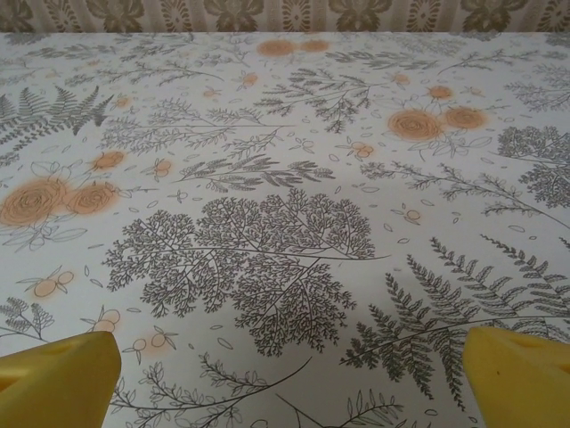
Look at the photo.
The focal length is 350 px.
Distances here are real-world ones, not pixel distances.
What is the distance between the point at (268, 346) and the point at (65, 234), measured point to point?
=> 5.9 inches
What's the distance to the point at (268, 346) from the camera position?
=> 6.5 inches
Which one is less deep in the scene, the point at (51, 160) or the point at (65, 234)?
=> The point at (65, 234)
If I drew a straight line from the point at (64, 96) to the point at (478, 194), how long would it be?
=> 14.2 inches
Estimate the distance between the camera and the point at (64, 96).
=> 12.7 inches
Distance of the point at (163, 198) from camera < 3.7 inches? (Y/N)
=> N
